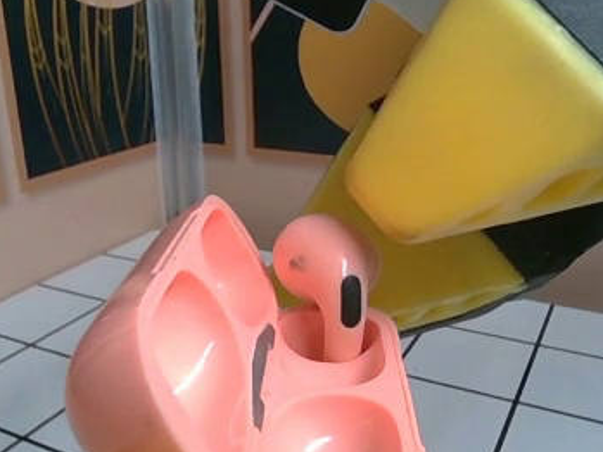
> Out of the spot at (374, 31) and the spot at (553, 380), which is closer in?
The spot at (553, 380)
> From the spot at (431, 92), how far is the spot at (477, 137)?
0.9 centimeters
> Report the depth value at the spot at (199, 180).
90.2 centimeters
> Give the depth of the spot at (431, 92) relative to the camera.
9.9 centimeters
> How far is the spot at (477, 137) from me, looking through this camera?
9.7 centimeters
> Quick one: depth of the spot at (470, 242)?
16.0 centimeters
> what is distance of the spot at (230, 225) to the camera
10.2 centimeters
